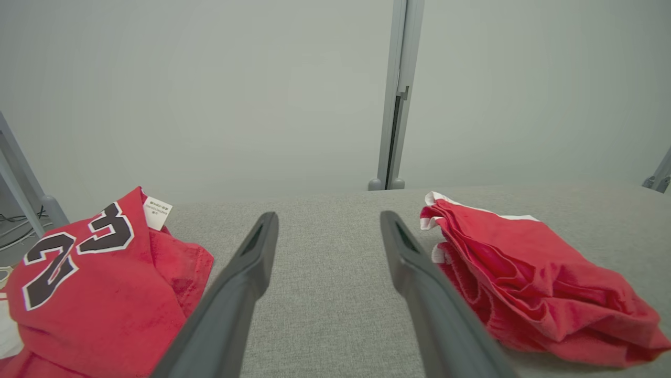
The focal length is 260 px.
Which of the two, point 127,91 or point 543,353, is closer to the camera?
point 543,353

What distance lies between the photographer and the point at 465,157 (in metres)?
0.787

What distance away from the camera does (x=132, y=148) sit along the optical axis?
0.676 m

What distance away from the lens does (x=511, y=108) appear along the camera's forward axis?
0.721 metres

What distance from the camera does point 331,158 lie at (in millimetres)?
750

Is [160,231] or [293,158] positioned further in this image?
[293,158]

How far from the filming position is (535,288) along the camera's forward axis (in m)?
0.167

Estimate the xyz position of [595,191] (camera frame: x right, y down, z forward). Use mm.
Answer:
(499, -16, 472)

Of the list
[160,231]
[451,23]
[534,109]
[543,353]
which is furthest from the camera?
[534,109]

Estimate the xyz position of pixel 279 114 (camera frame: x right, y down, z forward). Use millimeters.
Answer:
(-145, -225, 675)

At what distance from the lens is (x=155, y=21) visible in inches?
21.53

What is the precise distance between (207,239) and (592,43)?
1018mm

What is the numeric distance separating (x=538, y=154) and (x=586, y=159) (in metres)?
0.190

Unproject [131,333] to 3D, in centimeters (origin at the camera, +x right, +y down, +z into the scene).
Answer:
(-14.4, 9.5, 17.7)

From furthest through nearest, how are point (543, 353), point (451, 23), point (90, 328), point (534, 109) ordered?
point (534, 109) → point (451, 23) → point (543, 353) → point (90, 328)

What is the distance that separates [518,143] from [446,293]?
2.977 ft

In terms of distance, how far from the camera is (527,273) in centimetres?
17.5

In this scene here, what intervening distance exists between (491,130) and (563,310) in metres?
0.718

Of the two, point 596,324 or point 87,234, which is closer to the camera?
point 596,324

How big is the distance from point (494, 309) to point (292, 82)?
2.070 feet

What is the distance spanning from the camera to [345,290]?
0.832 feet

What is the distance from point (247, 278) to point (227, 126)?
0.691m

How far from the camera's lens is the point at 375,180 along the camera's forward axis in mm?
802
